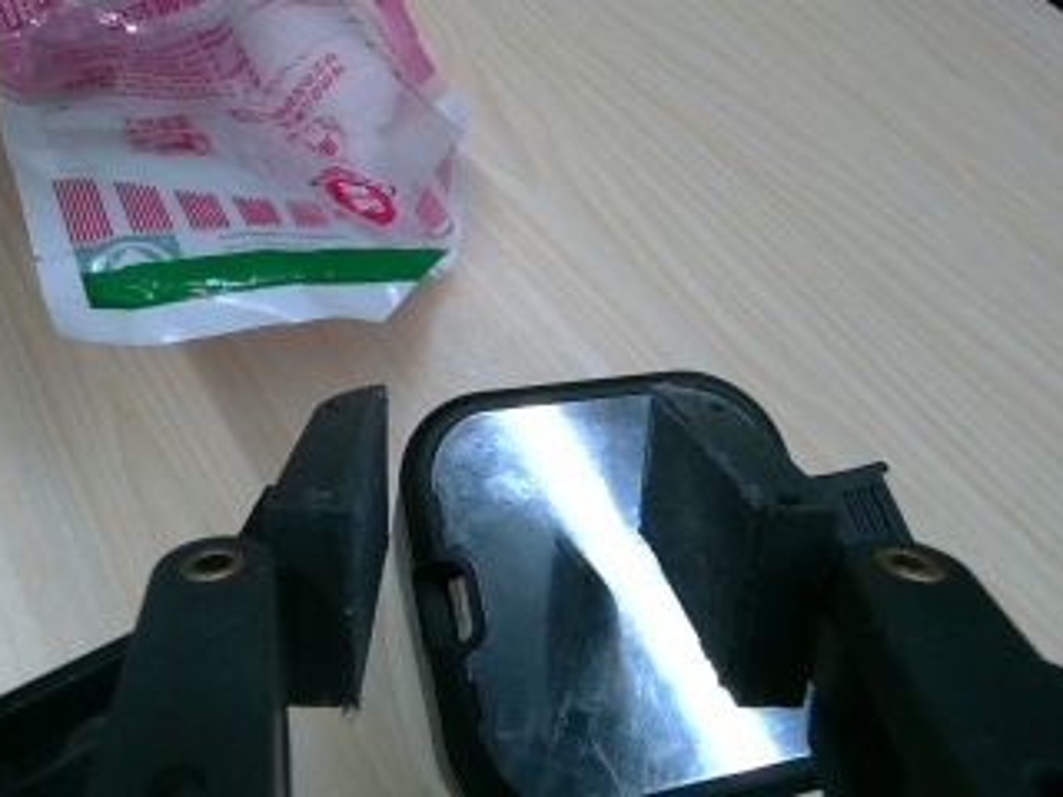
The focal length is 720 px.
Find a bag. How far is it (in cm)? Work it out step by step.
Location: (237, 171)
Opposite edges: (14, 172), (460, 172)
Size in pixels = 460 − 14 = 446 px
Physical size ≈ 11.0 cm
Depth = focal length × physical size / size in pixels = 720 × 11.0 / 446 = 17.8 cm
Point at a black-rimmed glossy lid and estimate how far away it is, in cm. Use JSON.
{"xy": [586, 549], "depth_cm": 12.6}
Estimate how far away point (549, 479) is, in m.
0.133
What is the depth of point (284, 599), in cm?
7.3
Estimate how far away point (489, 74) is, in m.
0.309
